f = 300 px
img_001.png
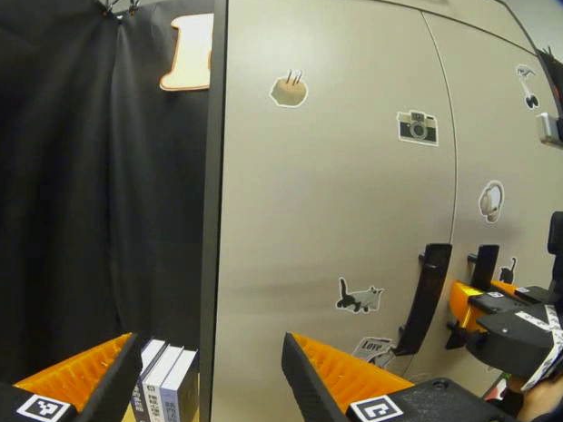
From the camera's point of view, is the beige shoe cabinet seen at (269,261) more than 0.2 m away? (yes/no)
Yes
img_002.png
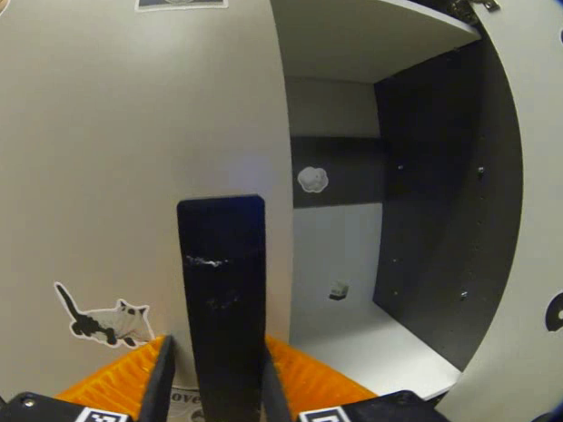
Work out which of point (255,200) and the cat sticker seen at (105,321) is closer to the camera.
point (255,200)
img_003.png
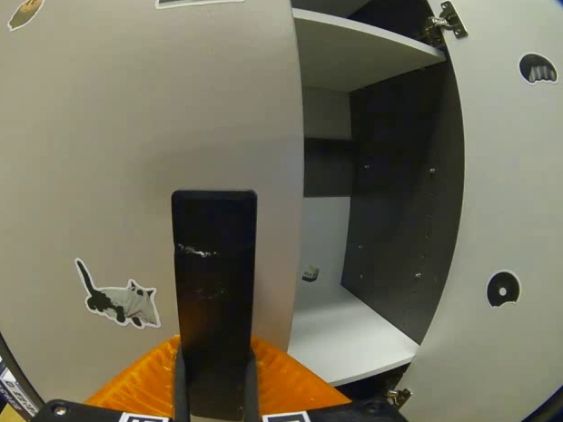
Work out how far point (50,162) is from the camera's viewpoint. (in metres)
0.111
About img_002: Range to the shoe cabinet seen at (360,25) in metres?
0.225
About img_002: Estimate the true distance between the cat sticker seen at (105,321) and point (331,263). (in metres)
0.394
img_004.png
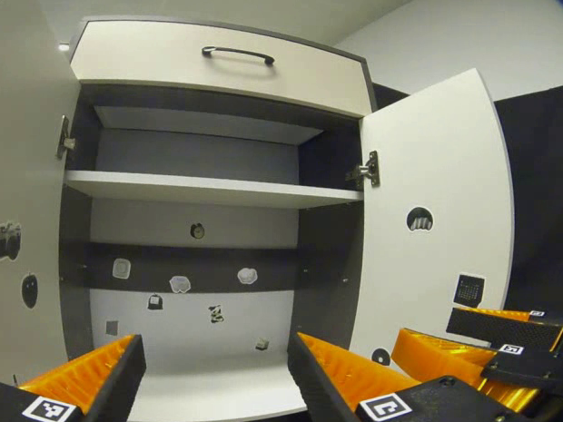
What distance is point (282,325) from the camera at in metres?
0.695
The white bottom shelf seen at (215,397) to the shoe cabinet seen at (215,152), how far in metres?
0.615
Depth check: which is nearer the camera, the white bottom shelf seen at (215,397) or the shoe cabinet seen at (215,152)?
white bottom shelf
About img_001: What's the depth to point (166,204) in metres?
0.744
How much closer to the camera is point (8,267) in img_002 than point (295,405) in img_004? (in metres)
0.324
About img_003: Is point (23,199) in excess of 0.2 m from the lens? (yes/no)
No
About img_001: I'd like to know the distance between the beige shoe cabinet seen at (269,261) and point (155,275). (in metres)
0.602
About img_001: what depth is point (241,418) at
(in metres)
0.312
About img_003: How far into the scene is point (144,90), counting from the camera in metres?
0.119
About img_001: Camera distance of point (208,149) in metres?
0.277
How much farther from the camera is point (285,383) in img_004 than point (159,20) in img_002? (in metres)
0.428
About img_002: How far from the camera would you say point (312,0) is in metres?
0.180
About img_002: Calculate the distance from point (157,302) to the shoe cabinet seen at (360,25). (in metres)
0.313
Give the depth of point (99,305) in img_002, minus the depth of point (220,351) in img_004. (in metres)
-0.502
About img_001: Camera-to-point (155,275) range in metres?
0.757
